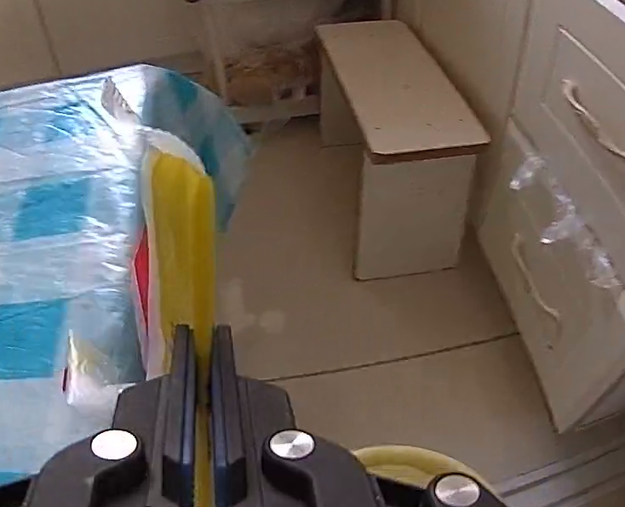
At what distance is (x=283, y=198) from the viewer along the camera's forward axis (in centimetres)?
94.9

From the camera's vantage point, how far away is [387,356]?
745mm

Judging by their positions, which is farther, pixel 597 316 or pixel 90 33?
pixel 90 33

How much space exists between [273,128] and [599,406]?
2.679ft

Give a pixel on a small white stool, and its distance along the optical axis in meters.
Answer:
(409,139), 0.656 meters

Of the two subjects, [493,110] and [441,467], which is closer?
[441,467]

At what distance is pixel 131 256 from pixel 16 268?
80mm

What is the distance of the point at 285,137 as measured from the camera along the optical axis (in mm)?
1062

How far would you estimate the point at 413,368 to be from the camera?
733mm

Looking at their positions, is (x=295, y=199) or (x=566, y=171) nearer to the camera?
(x=566, y=171)

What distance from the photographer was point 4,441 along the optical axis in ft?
0.729

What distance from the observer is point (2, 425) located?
228 millimetres

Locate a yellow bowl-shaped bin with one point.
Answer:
[383, 471]

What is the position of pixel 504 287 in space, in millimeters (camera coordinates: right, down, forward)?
(272, 49, 704)

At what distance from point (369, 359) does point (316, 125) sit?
0.548m

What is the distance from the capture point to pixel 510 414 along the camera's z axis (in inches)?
26.85

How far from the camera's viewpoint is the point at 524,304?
0.649m

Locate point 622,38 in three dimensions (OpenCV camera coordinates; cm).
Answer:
(28.4, -17.6, 37.6)

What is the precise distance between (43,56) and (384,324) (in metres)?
0.970
